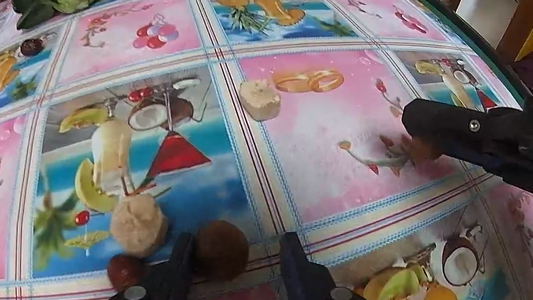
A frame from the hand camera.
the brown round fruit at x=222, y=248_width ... 2.1 centimetres
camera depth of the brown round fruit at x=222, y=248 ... 10.9 centimetres
